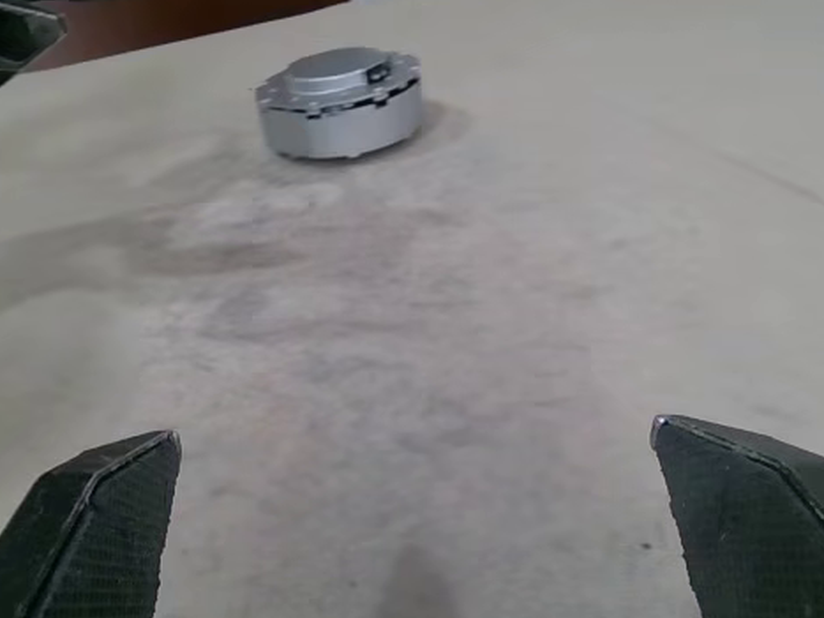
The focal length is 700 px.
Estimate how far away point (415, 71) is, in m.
0.369
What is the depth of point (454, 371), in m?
0.233
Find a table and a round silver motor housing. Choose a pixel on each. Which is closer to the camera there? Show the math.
Table: at (542, 295), depth ≈ 25.4 cm
Round silver motor housing: at (339, 101), depth ≈ 35.9 cm
Comparison: 25.4 < 35.9
Closer to the camera: table
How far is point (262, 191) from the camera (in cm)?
36.9
